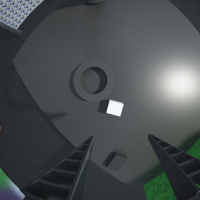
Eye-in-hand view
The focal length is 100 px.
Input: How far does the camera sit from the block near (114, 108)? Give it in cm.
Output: Seen from the camera, the block near (114, 108) lies at a depth of 27 cm.
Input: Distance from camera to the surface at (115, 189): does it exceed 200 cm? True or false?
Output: false
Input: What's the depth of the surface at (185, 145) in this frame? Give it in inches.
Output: The surface at (185, 145) appears at a camera distance of 11 in.
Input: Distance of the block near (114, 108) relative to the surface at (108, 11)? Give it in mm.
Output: The Euclidean distance from the surface at (108, 11) to the block near (114, 108) measures 334 mm.
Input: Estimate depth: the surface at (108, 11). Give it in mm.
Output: The surface at (108, 11) appears at a camera distance of 257 mm.
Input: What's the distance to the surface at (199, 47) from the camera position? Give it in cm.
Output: The surface at (199, 47) appears at a camera distance of 22 cm.
